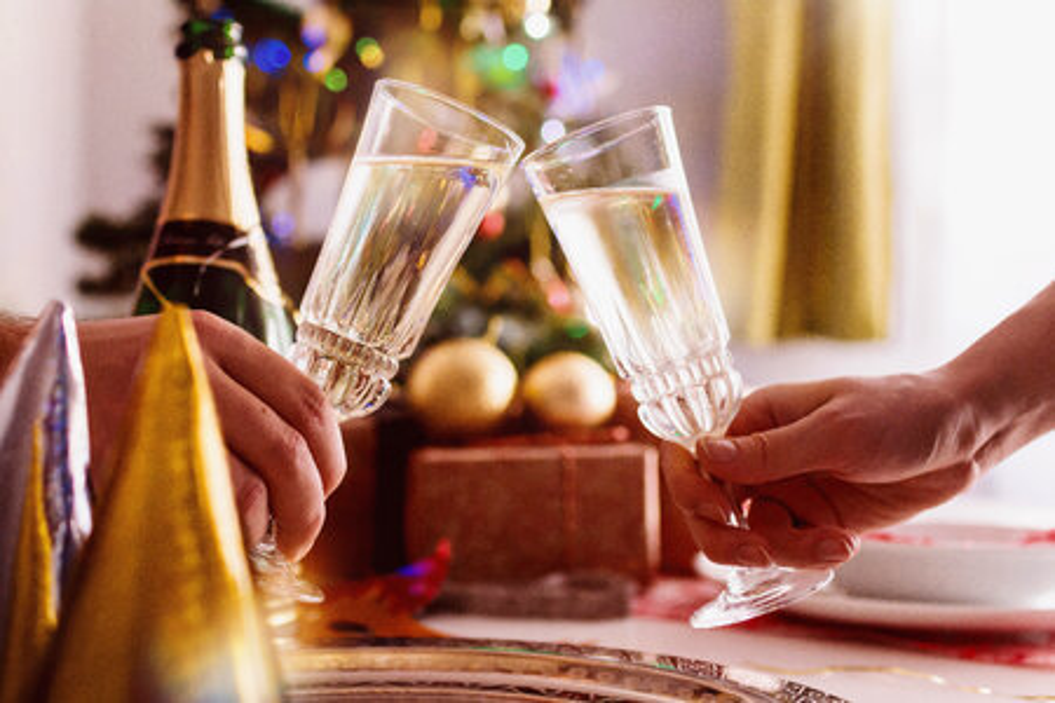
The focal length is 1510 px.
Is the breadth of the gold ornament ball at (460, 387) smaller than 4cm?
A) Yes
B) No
B

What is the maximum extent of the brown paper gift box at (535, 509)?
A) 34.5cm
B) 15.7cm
B

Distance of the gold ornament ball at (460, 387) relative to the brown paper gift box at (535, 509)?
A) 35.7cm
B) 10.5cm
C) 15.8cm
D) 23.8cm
B

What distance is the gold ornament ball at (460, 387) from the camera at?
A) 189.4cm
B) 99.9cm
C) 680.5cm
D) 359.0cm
B

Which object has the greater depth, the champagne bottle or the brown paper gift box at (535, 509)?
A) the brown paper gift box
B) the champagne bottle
A

